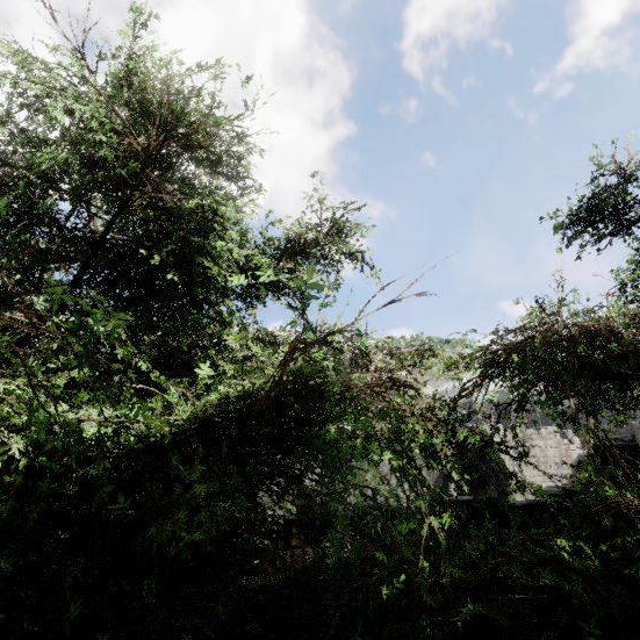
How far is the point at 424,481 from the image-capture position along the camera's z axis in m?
3.09

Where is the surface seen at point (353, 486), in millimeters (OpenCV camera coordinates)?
(254, 1235, 2773)

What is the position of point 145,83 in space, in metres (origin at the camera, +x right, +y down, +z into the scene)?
(-1.45, -1.98, 3.14)

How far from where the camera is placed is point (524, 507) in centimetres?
831

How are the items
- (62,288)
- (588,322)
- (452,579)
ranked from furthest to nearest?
(452,579), (588,322), (62,288)

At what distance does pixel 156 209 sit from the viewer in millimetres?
3946

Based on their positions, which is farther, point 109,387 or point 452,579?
point 452,579

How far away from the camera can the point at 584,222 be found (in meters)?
5.96

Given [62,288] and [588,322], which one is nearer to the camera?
[62,288]

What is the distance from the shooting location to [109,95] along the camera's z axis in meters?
4.42

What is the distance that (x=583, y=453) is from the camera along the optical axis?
90.9ft

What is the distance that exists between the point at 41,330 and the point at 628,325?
4583mm

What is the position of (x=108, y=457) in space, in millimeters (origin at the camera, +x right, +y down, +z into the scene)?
(-1305, 848, 2352)

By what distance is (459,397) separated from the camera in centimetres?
359

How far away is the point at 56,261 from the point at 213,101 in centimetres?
273

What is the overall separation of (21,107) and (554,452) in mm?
33913

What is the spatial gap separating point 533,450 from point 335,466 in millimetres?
30641

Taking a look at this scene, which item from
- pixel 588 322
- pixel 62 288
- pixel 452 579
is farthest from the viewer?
pixel 452 579

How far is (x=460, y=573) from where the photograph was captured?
2.69 metres

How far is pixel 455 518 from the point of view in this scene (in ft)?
26.8

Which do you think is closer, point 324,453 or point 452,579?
point 324,453

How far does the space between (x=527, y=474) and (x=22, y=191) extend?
3240 centimetres

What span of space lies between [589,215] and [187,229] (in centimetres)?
611
